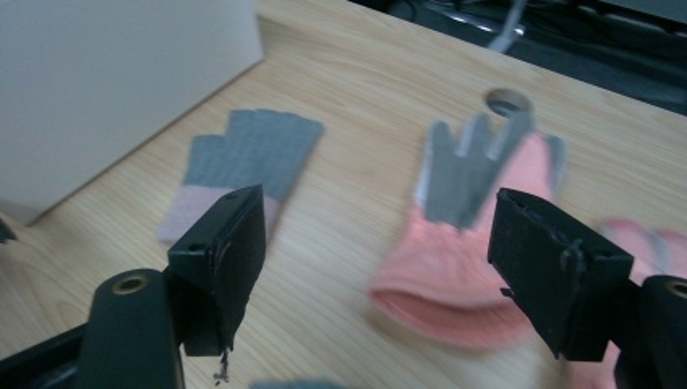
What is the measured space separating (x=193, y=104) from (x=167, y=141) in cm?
4.9

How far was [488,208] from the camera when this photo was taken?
24.5 centimetres

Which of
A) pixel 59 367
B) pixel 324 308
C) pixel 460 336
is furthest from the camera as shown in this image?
pixel 324 308

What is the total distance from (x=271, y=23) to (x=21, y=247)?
1.189 ft

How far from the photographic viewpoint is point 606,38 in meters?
1.50

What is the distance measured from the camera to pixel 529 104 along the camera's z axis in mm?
373

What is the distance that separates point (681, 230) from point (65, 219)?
0.50 meters

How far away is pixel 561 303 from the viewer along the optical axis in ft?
0.24

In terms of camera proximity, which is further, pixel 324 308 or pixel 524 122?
pixel 524 122

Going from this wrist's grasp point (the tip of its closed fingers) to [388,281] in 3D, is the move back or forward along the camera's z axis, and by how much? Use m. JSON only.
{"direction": "forward", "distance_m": 0.103}

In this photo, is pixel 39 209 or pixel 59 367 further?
pixel 39 209

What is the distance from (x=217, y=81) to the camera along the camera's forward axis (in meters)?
0.37

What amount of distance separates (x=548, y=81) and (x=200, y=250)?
1.452ft

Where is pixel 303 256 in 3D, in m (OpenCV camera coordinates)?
(-0.029, 0.047, 0.265)

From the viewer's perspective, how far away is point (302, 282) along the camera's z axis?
253 mm

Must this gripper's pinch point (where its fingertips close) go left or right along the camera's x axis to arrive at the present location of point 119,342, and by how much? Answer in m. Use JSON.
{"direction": "left", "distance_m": 0.041}

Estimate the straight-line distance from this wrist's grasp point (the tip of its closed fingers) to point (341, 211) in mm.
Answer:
177

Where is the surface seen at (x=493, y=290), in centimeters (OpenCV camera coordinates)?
(8.4, 5.4, 19.6)

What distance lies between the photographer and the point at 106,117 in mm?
286

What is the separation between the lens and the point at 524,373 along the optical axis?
218 mm

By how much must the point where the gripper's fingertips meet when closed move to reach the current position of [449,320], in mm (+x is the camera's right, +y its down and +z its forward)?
(58, 72, 108)

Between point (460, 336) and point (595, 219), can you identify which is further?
point (595, 219)

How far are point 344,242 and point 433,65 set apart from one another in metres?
0.26

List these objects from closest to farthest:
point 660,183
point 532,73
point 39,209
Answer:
1. point 39,209
2. point 660,183
3. point 532,73

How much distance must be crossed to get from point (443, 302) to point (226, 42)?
1.032ft

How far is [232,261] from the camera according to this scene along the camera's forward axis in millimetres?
76

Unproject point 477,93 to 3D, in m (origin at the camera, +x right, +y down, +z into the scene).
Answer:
(0.146, -0.110, 0.383)
